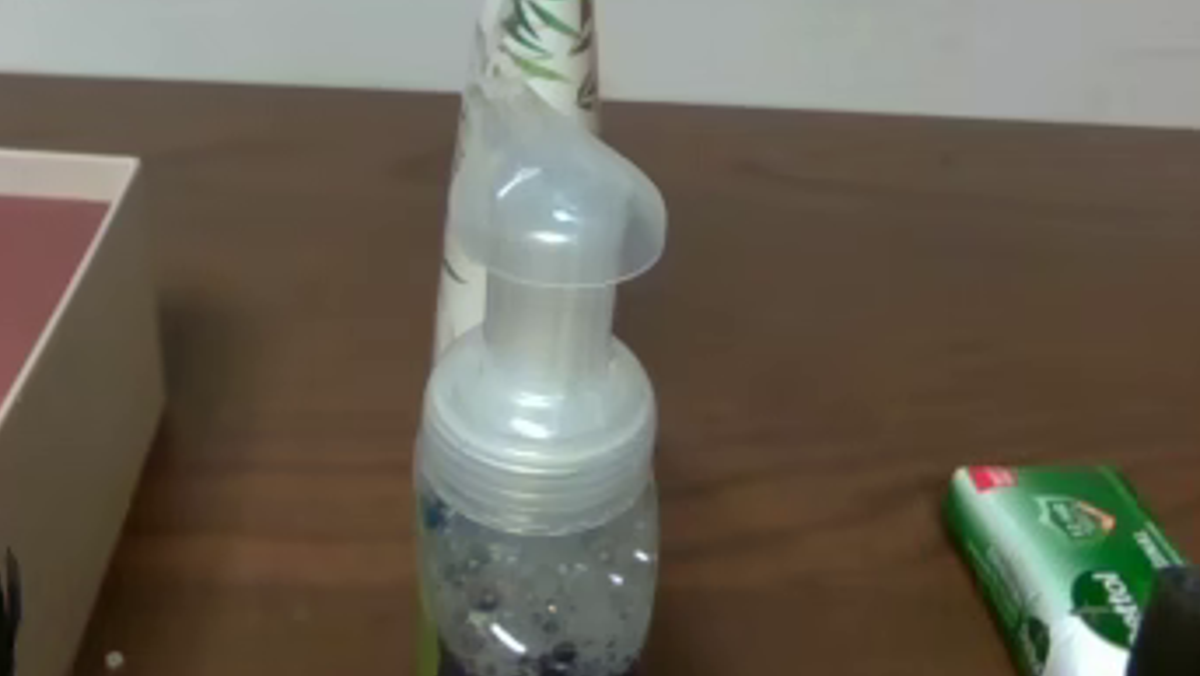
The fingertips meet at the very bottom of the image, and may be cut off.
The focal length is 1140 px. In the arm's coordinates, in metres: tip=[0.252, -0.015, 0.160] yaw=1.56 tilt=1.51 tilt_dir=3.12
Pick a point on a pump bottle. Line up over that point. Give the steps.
Pump bottle: at (533, 558)
Going straight down, the gripper lands: below the picture
Error right in the picture ≈ -0.003 m
Error up in the picture ≈ 0.073 m
Picture right, in the arm's axes = (cos(yaw), sin(yaw)) = (cos(1.56), sin(1.56)) = (0.011, 1.000)
Picture up, in the arm's axes = (-sin(yaw), cos(yaw)) = (-1.000, 0.011)
Move = error right × picture right + error up × picture up = -0.003 × (0.011, 1.000) + 0.073 × (-1.000, 0.011) = (-0.073, -0.002) m
Goal = tip + move = (0.252, -0.015) + (-0.073, -0.002) = (0.179, -0.017) m
Distance to move = √((-0.073)² + (-0.002)²) = 0.073 m
Lined up before the move (within 0.02 m)? 0.073 ≥ 0.02, so no
